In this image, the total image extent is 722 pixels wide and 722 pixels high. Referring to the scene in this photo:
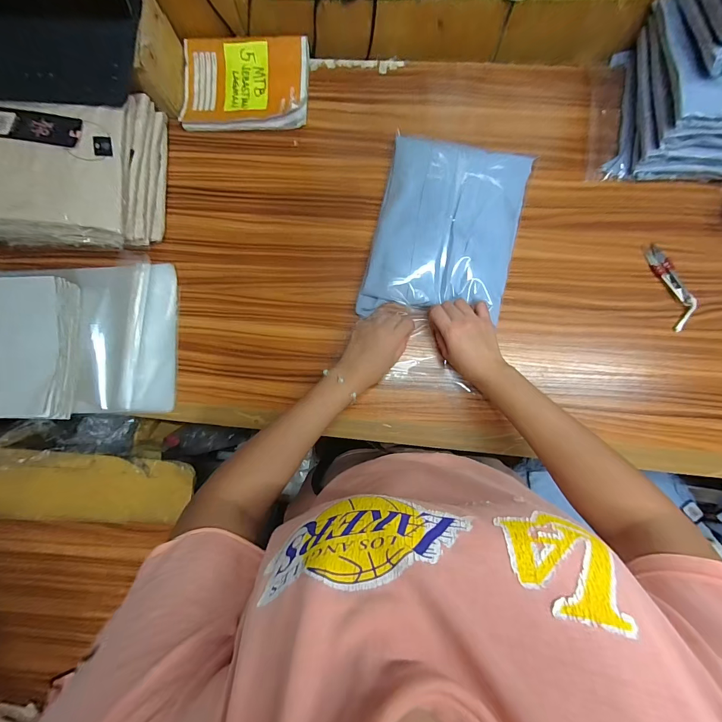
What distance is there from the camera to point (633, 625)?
0.543 ft

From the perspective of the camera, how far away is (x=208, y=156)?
55.0cm

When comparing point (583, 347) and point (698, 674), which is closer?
point (698, 674)

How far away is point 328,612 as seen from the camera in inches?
6.57

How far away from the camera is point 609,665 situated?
0.151 metres

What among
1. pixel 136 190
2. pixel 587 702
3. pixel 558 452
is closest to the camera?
pixel 587 702

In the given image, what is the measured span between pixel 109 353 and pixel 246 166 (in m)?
0.361

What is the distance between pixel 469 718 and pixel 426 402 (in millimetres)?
377

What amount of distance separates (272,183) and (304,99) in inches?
5.71

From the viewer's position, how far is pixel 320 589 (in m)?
0.175

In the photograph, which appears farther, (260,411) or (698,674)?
(260,411)

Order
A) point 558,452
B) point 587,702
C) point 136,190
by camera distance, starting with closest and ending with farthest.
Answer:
point 587,702 → point 558,452 → point 136,190

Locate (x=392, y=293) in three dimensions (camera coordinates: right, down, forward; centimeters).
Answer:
(4.7, -9.9, 49.4)

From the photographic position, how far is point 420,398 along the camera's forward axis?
1.649ft

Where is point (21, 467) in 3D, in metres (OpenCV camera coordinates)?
(-0.515, 0.162, 0.508)

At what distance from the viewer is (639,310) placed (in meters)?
0.494

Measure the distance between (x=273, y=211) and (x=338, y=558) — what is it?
1.695 ft

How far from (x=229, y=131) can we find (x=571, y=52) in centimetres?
56.5

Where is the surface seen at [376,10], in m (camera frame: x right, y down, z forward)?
(0.023, -0.522, 0.499)

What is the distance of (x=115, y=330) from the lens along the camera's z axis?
49.4 cm

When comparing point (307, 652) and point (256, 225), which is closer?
point (307, 652)

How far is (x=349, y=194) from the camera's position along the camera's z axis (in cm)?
54.0

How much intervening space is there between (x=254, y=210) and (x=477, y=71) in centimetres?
41.8
